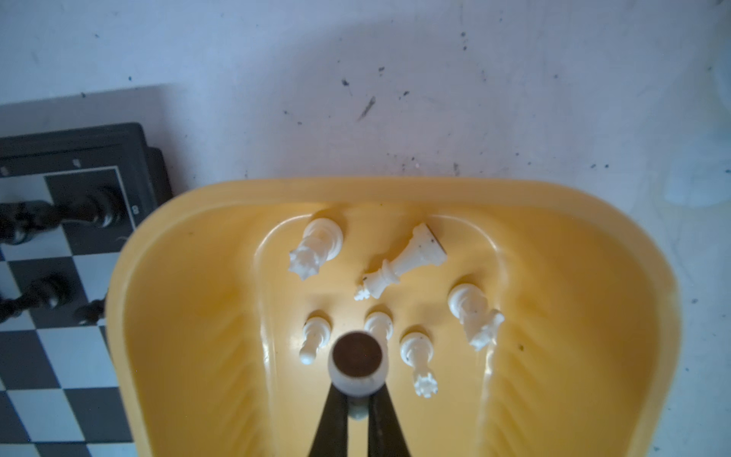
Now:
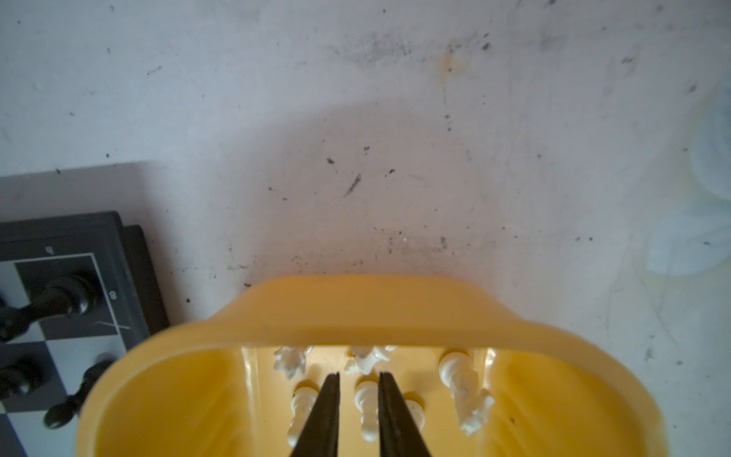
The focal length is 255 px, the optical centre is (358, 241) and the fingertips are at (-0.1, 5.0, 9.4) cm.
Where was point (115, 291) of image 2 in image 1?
[137, 206]
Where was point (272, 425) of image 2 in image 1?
[284, 356]
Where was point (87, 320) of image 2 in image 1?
[111, 235]
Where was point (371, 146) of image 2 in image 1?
[386, 67]
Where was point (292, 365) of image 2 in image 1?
[306, 263]
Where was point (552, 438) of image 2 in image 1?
[561, 352]
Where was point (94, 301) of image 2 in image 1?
[118, 215]
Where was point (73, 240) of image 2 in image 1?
[98, 152]
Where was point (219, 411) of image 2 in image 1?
[235, 332]
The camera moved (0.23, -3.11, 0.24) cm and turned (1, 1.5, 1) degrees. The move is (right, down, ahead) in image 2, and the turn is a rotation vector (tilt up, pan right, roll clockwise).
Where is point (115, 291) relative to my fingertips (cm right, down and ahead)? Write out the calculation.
In image 1: (137, 206)
Lens distortion: small
Corrected for the turn = (137, 206) rotated by (-1, -1.5, -1) degrees = (125, 214)
Disparity in y = 214 − 291 = -77 px
Pixels from centre = 214 − 241 = -27 px
Depth = (focal length × move down − pixels from centre × move ahead) / disparity = (255 × (-3.11) − (-27) × 0.24) / (-77) = (-793.05 − (-6.48)) / (-77) = -786.57 / (-77) = 10.2 cm
Right of the camera = (x − centre x) × depth / focal length = (115 − 358) × 10.2 / 255 = -9.7 cm
Down from the camera = (y − centre y) × depth / focal length = (291 − 241) × 10.2 / 255 = 2.0 cm
From the fingertips = (right, down, depth) − fingertips = (-9.7, 2.0, 10.2) − (-0.1, 5.0, 9.4) = (-9.6, -3.0, 0.8) cm
Between the fingers? no
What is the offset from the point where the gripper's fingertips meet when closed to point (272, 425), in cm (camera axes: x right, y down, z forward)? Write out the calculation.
In image 1: (284, 356)
Lens distortion: small
Corrected for the turn = (284, 356) rotated by (-1, -1.5, -1) degrees = (278, 364)
Disparity in y = 364 − 425 = -61 px
Pixels from centre = 364 − 241 = 123 px
Depth = (focal length × move down − pixels from centre × move ahead) / disparity = (255 × (-3.11) − 123 × 0.24) / (-61) = (-793.05 − 29.52) / (-61) = -822.57 / (-61) = 13.5 cm
Right of the camera ≈ -4.5 cm
Down from the camera ≈ 9.1 cm
From the fingertips = (right, down, depth) − fingertips = (-4.5, 9.1, 13.5) − (-0.1, 5.0, 9.4) = (-4.4, 4.1, 4.1) cm
Between the fingers? no
